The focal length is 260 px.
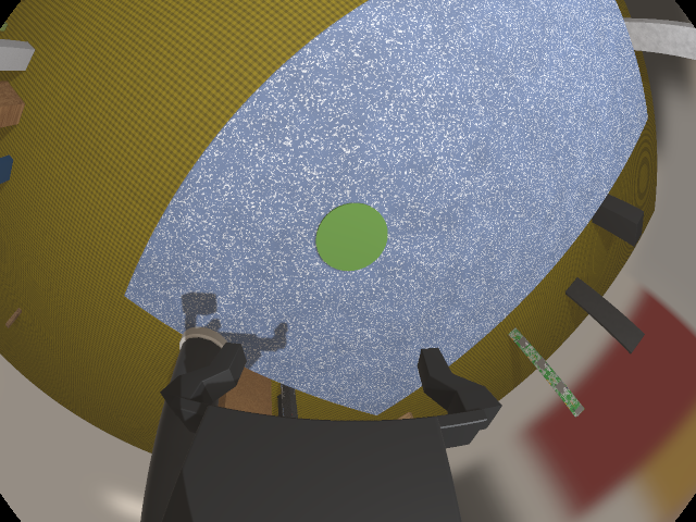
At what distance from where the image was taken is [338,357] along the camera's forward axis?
1.553 ft

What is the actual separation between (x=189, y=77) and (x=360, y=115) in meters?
1.119

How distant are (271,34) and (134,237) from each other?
124.7 cm

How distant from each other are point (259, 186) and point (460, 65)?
0.319 m

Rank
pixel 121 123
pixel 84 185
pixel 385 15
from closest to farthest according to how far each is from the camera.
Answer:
pixel 385 15 → pixel 121 123 → pixel 84 185

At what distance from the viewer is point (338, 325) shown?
0.432 meters

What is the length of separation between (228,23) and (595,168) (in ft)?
4.762

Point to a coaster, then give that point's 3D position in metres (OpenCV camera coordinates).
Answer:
(351, 236), at (0.005, -0.033, 0.353)

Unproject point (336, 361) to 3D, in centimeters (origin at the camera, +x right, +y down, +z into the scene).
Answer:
(-2.2, 19.5, 47.8)

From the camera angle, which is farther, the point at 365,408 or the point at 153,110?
the point at 153,110

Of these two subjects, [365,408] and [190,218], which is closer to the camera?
[190,218]

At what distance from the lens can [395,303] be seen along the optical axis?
17.18 inches

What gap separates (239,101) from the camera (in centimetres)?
94.2

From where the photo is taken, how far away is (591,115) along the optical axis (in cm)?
33.0

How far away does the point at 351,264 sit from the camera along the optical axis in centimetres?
37.5

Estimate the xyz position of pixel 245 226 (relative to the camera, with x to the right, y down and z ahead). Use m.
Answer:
(-0.133, -0.044, 0.317)

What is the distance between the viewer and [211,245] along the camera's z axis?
0.317 meters

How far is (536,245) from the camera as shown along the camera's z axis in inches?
18.02
